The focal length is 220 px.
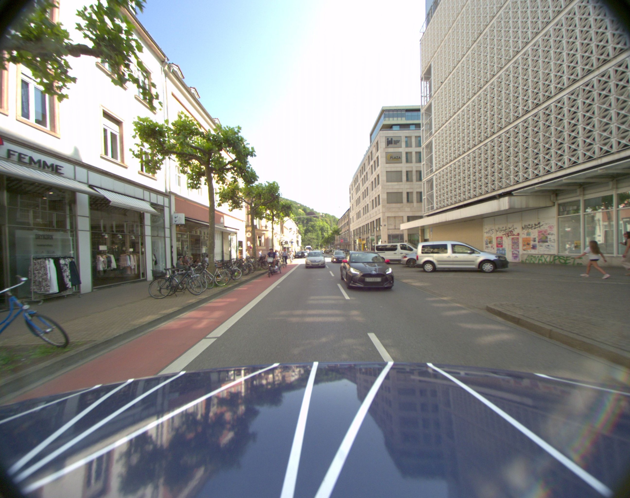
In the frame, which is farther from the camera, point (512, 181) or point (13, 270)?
point (512, 181)

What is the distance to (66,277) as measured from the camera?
7837mm

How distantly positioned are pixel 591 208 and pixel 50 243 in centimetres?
2634

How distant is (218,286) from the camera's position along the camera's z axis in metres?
10.1

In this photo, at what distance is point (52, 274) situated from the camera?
7.36 metres

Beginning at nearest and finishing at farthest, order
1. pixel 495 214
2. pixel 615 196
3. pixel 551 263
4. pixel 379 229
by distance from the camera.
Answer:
pixel 615 196 → pixel 551 263 → pixel 495 214 → pixel 379 229

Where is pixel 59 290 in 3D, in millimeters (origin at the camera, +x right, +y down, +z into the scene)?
(-8730, 1319, 7533)

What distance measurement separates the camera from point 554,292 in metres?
7.01

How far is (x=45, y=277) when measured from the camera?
284 inches

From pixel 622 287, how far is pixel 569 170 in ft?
25.0

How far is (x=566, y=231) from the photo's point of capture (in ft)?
42.8

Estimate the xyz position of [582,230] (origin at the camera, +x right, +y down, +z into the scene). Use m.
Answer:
(14.26, -1.14, 11.84)

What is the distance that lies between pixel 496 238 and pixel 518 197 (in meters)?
5.25

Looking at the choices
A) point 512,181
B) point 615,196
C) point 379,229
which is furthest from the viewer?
point 379,229

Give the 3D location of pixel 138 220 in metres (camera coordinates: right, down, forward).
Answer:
(-9.77, -1.69, 12.15)

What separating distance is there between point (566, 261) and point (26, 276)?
79.9 ft

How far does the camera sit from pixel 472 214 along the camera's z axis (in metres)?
16.3

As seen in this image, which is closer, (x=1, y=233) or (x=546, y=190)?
(x=546, y=190)

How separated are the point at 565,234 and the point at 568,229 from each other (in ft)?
1.11

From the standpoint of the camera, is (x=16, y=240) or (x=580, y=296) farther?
(x=16, y=240)

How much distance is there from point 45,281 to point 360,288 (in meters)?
10.9

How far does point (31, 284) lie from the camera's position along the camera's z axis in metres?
7.11

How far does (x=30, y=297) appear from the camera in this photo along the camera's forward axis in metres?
7.31
